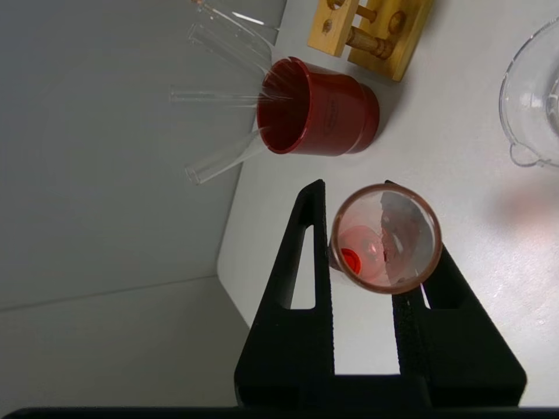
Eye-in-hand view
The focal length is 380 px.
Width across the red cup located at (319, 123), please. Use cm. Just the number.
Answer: 7.3
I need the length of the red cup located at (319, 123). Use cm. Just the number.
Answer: 11.3
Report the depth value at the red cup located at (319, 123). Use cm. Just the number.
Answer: 30.5
